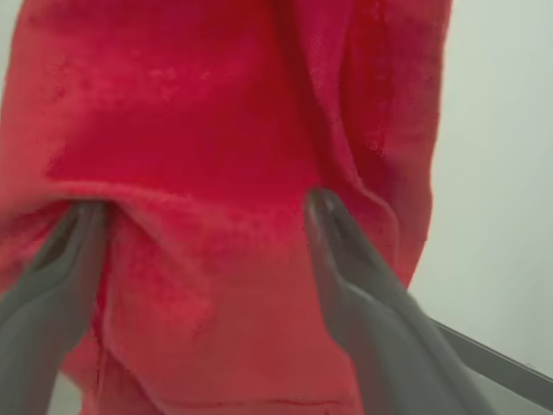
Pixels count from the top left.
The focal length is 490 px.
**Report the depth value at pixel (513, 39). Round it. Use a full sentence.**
Pixel (513, 39) appears at a camera distance of 56 cm.

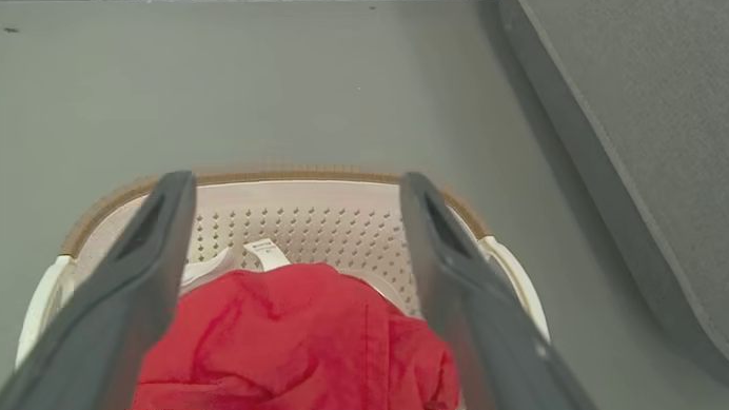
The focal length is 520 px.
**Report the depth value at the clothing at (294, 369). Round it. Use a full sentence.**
The clothing at (294, 369) appears at a camera distance of 38 cm.

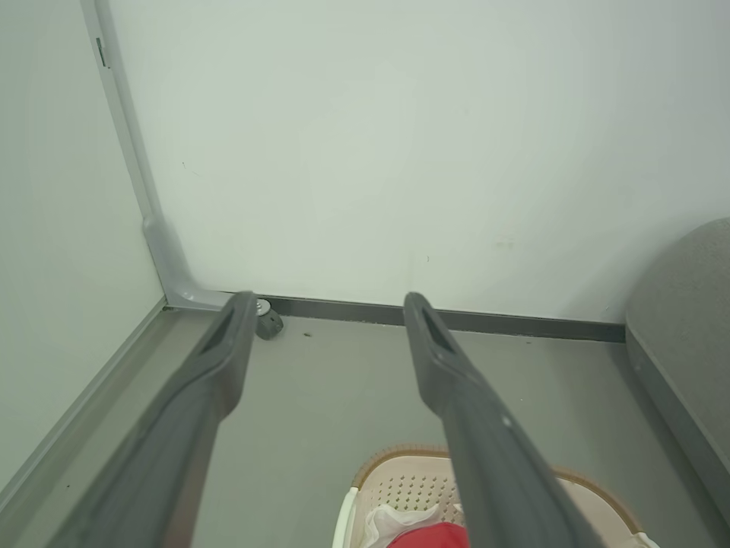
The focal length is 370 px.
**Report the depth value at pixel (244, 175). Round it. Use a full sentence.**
Pixel (244, 175) appears at a camera distance of 63 cm.

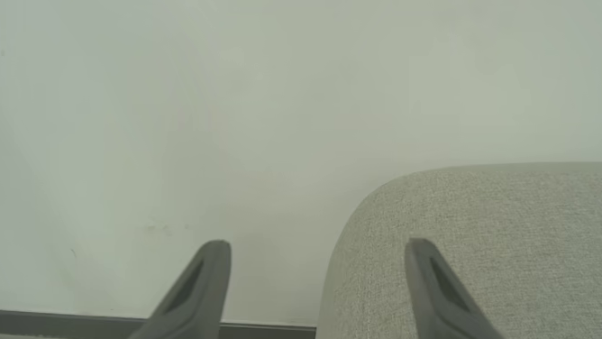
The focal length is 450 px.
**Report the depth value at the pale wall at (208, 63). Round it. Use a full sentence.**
The pale wall at (208, 63) appears at a camera distance of 46 cm.

